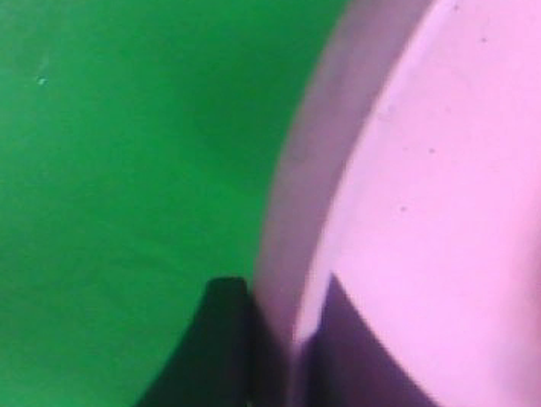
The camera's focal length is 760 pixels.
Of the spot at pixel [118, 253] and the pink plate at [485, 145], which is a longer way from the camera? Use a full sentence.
Of the spot at pixel [118, 253] and the pink plate at [485, 145], the one sitting further away is the spot at pixel [118, 253].
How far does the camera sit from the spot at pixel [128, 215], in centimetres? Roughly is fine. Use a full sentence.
Relative to the camera, the spot at pixel [128, 215] sits at a depth of 26 cm.
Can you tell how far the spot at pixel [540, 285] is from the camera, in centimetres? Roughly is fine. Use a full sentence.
From the lens, the spot at pixel [540, 285] is about 17 cm away.
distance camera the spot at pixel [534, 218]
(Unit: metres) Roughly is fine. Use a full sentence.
From the lens, the spot at pixel [534, 218] is about 0.16 m away.
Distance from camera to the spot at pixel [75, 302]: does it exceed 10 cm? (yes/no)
yes
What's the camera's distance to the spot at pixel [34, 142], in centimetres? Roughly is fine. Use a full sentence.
Looking through the camera, the spot at pixel [34, 142] is about 23 cm away.
